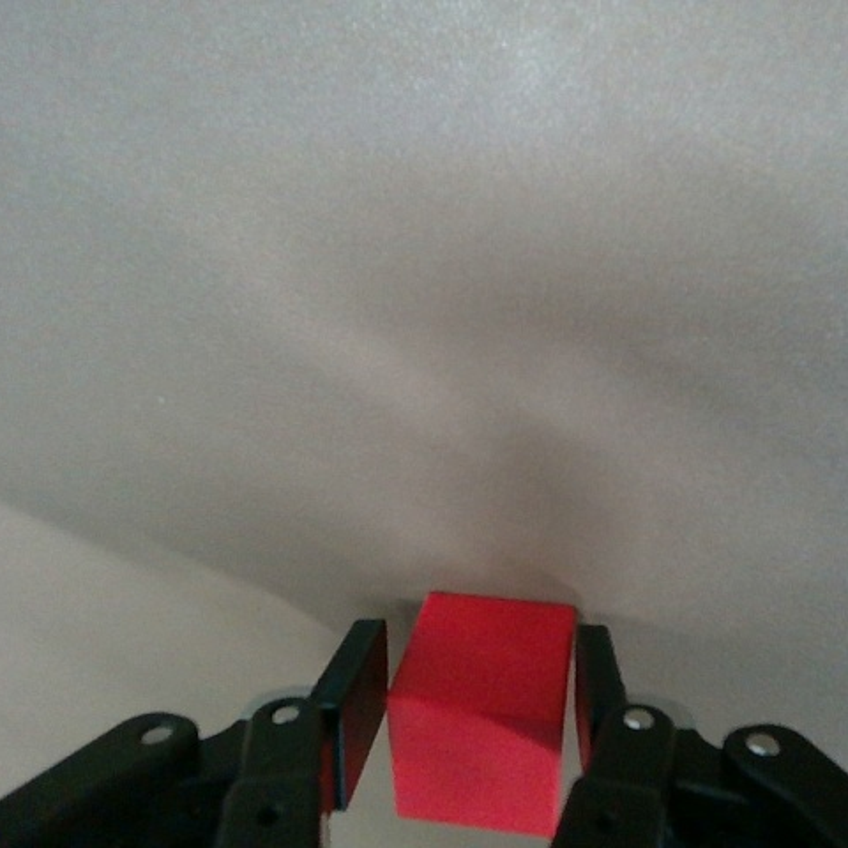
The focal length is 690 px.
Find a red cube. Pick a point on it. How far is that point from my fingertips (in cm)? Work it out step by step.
Where the fingertips would meet: pixel (478, 690), depth ~ 16.4 cm
Red cube: pixel (477, 693), depth ~ 13.4 cm
Ahead = object depth - fingertip depth = 13.4 - 16.4 = -3.0 cm
Right of the fingertips ~ 0.2 cm
Down from the fingertips ~ -1.1 cm
Straight-line distance = sqrt(ahead**2 + right**2 + down**2) = sqrt((-3.0)**2 + 0.2**2 + (-1.1)**2) = 3.2 cm
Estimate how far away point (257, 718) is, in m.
0.118
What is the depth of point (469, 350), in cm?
12.6
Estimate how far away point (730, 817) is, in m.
0.104
